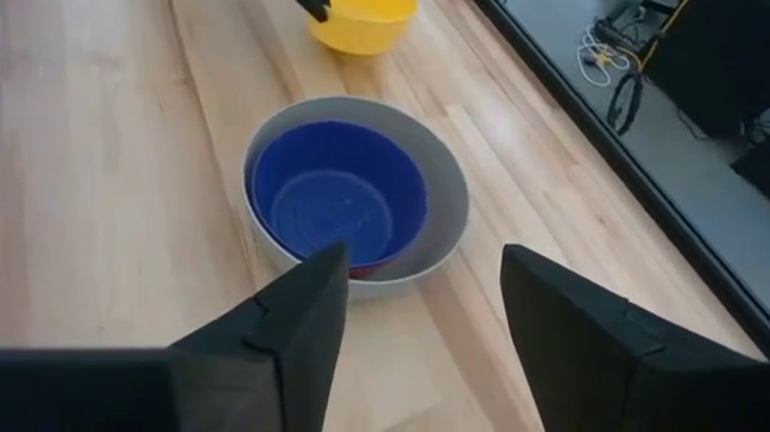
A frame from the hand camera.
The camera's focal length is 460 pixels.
Is the dark blue bowl seen at (339, 200) on the gripper's right or left side?
=> Left.
Please estimate how far the dark blue bowl seen at (339, 200) lies ahead of the gripper tips along its pointing axis. (Unit: inches)
=> Approximately 9.1 inches.
